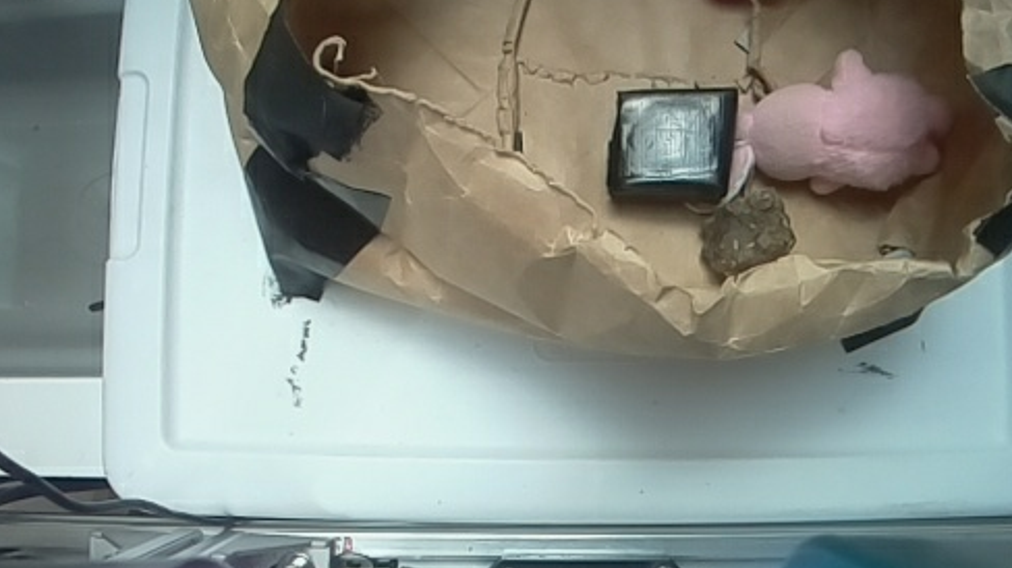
Since the white tray at (x=484, y=415) won't move, the pink plush toy must go to the left in the image to meet it.
The side of the image the white tray at (x=484, y=415) must move toward to reach the black box at (x=668, y=139) is the right.
Looking at the image, the pink plush toy is positioned relative to the white tray at (x=484, y=415) in this vertical direction: up.
Vertical direction of the black box at (x=668, y=139) from the white tray at (x=484, y=415) in the frame: up
